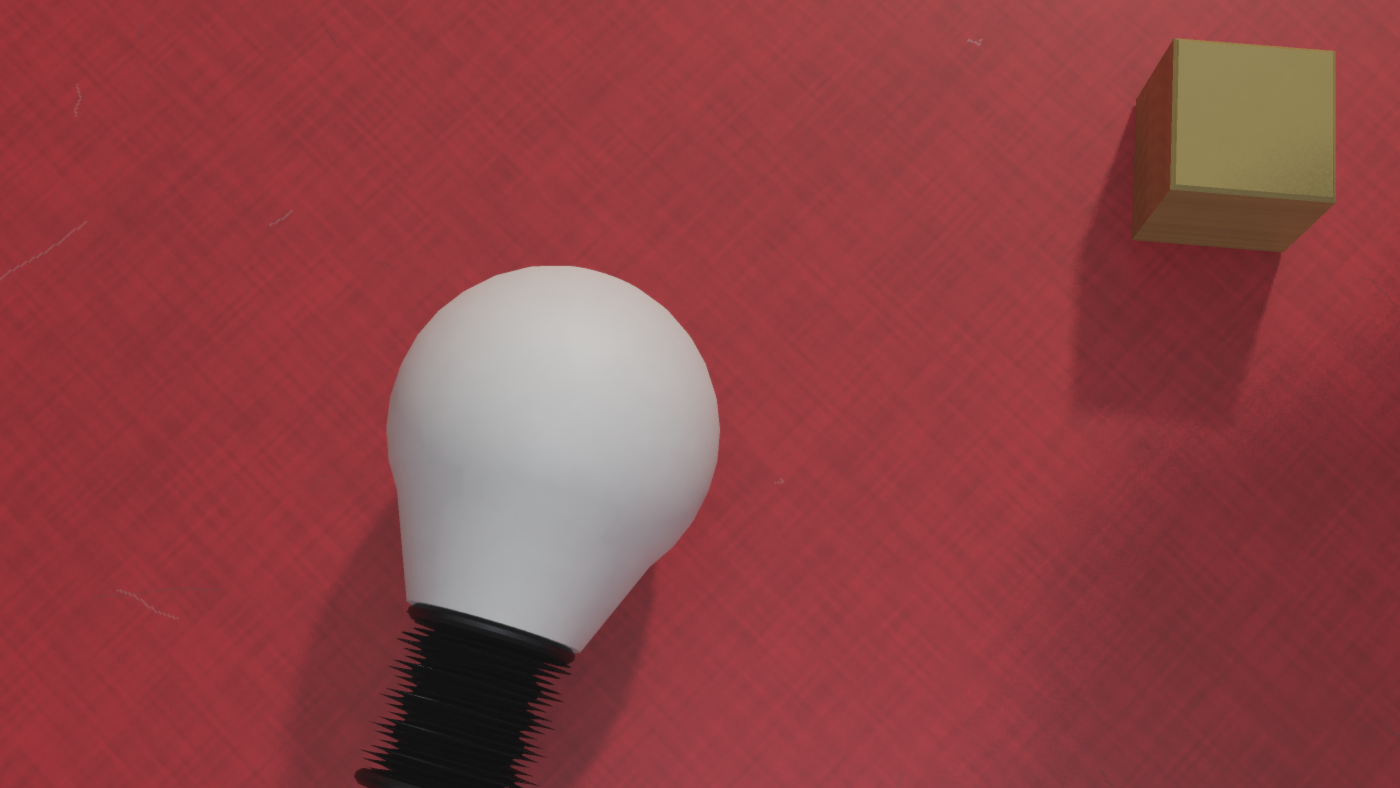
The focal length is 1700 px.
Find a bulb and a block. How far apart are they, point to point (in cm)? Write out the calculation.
Bulb: at (530, 501), depth ~ 22.8 cm
Block: at (1235, 145), depth ~ 26.1 cm
Offset across the image ~ 11.8 cm
Depth offset = 26.1 - 22.8 = 3.3 cm
Total distance = sqrt(offset across the image**2 + depth offset**2) = sqrt(11.8**2 + 3.3**2) = 12.3 cm
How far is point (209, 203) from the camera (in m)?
0.285
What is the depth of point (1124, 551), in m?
0.271
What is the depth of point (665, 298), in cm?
28.1
